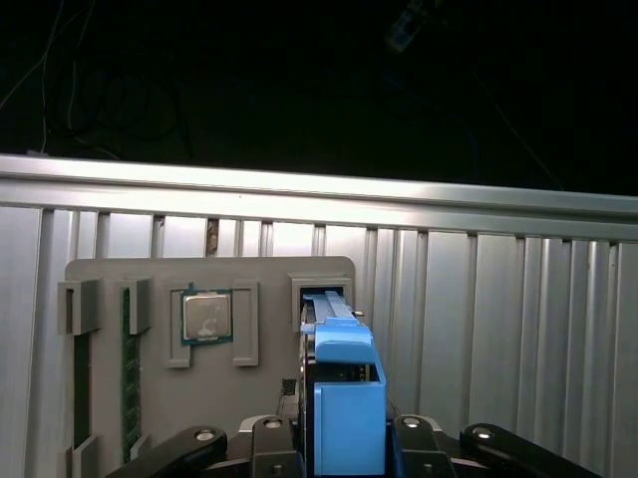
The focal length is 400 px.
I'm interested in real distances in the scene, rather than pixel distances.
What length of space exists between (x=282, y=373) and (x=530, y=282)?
20.6 cm

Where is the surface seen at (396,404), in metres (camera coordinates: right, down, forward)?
(0.059, 0.123, 0.300)

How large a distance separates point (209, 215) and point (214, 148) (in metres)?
0.87

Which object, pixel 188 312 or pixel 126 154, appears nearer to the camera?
pixel 188 312

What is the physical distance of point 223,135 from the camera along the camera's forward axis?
1.10m

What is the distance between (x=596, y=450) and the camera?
311 mm

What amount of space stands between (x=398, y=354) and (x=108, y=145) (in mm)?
1076

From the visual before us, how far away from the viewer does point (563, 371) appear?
310 millimetres

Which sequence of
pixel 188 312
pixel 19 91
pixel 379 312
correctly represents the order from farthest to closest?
pixel 19 91 → pixel 379 312 → pixel 188 312

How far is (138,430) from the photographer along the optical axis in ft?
0.89

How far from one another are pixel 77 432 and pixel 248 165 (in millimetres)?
911

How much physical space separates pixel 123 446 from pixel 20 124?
117.6 centimetres

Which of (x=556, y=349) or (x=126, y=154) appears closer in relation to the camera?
(x=556, y=349)

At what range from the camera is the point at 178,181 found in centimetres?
29.2

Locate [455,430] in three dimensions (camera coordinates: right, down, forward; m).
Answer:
(0.105, 0.144, 0.303)

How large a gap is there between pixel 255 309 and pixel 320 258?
0.06 m

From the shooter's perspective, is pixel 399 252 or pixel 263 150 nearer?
pixel 399 252

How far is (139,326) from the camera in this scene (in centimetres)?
26.3

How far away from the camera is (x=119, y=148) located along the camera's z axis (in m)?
1.08

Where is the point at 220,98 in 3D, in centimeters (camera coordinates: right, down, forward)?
(-27.6, -41.2, 110.3)

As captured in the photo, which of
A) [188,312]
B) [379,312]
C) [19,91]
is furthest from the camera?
[19,91]

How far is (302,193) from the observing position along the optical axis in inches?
11.79

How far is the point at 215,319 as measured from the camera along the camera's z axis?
276 mm
